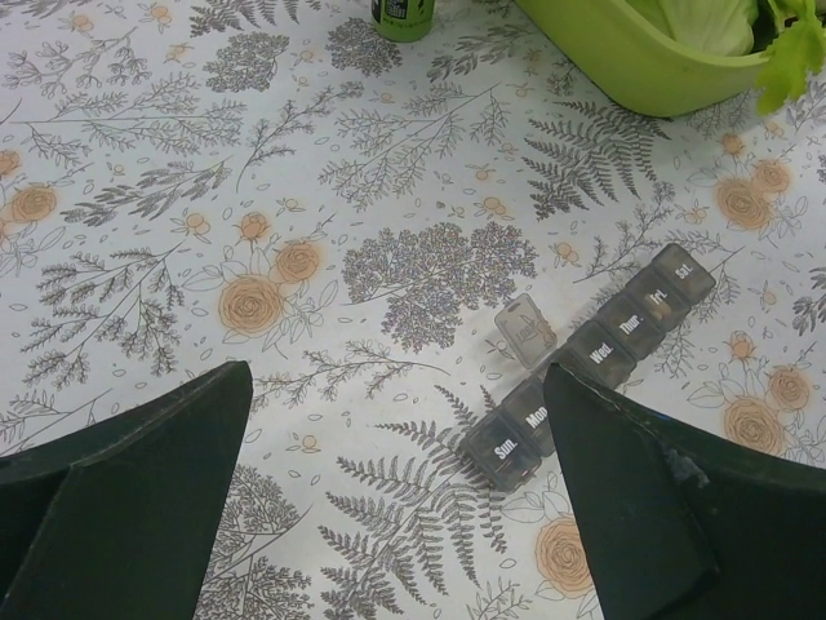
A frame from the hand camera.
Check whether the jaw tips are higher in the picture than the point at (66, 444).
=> Yes.
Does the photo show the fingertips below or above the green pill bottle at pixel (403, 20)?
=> Below.
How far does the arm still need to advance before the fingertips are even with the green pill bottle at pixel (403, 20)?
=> 13.3 inches.
